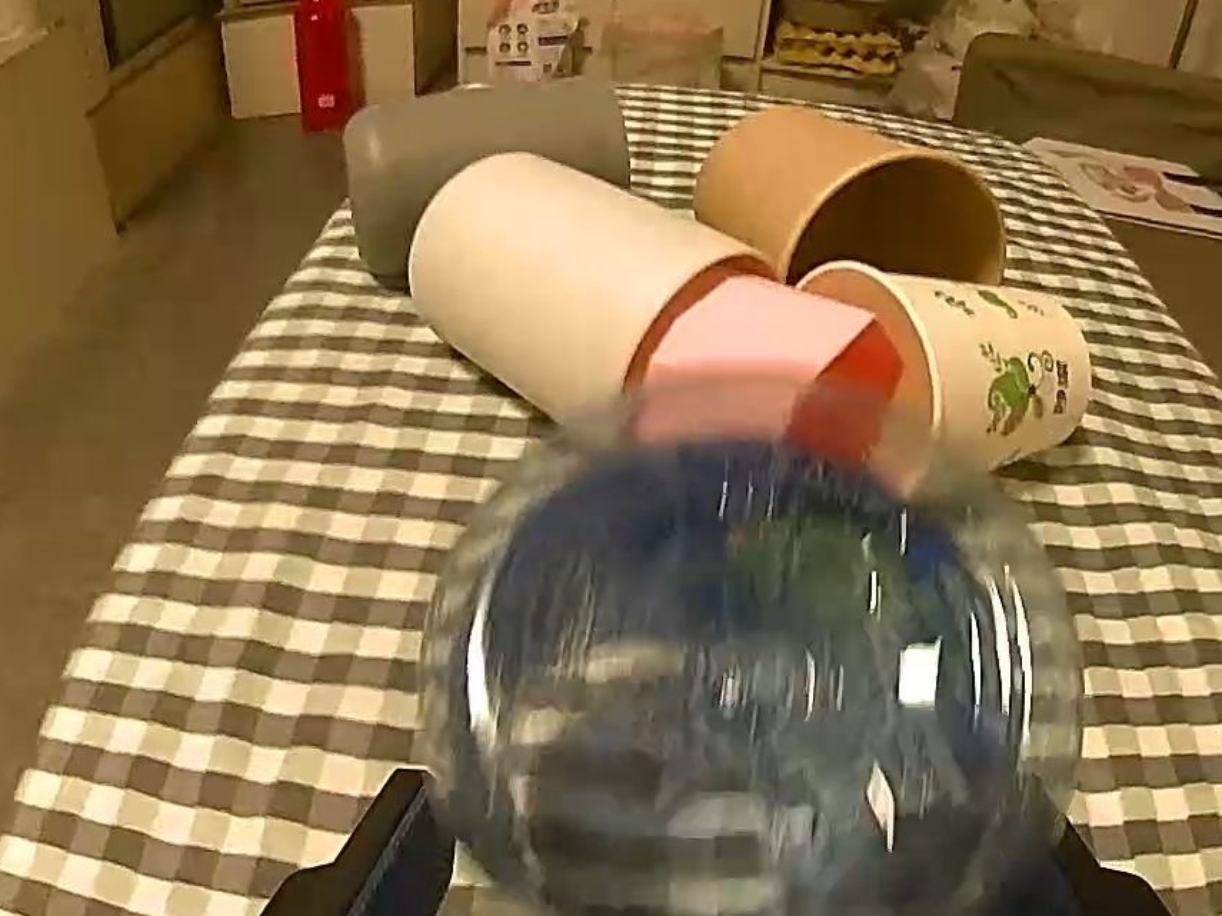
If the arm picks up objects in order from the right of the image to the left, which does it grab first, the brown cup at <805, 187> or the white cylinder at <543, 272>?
the brown cup

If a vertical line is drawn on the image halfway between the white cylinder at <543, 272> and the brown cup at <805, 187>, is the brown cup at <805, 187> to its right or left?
right

